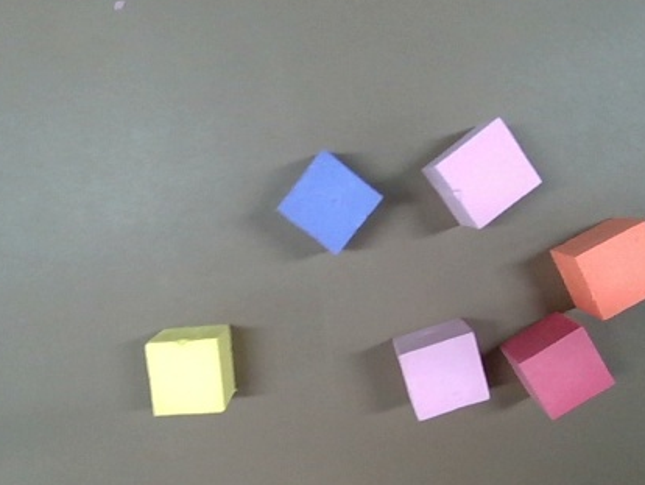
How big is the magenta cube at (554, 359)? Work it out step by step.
Actual size ~ 7.7 cm
Endpoints: (534, 325), (581, 402)
Size in the image = sqrt((581 - 534)**2 + (402 - 325)**2) = 90 px
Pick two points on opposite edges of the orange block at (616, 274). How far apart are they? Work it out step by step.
Actual size ~ 7.2 cm
Endpoints: (593, 228), (632, 304)
Size in the image = sqrt((632 - 593)**2 + (304 - 228)**2) = 85 px
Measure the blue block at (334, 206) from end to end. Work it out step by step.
Actual size ~ 5.7 cm
Endpoints: (299, 179), (358, 225)
Size in the image = sqrt((358 - 299)**2 + (225 - 179)**2) = 75 px
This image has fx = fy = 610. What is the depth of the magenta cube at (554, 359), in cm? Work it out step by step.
Depth = focal length * actual size / size in the image = 610 * 7.7 / 90 = 52.2 cm
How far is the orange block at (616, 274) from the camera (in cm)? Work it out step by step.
Depth = focal length * actual size / size in the image = 610 * 7.2 / 85 = 51.7 cm
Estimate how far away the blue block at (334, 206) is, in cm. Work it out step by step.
Depth = focal length * actual size / size in the image = 610 * 5.7 / 75 = 46.4 cm
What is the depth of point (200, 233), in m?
0.528
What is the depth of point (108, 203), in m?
0.522
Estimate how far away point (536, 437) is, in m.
0.572
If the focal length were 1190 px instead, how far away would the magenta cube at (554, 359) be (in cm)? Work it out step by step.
Depth = focal length * actual size / size in the image = 1190 * 7.7 / 90 = 101.8 cm
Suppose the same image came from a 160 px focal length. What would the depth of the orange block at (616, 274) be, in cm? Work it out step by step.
Depth = focal length * actual size / size in the image = 160 * 7.2 / 85 = 13.6 cm
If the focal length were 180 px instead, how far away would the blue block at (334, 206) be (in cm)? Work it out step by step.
Depth = focal length * actual size / size in the image = 180 * 5.7 / 75 = 13.7 cm
